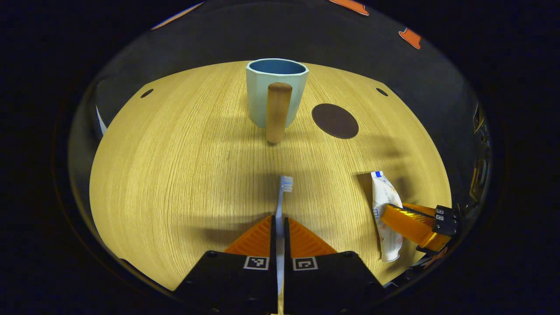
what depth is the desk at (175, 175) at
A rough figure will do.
Approximately 0.17 m.
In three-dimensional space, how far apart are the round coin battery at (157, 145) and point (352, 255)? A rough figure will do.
This image doesn't seem to have a round coin battery in it.
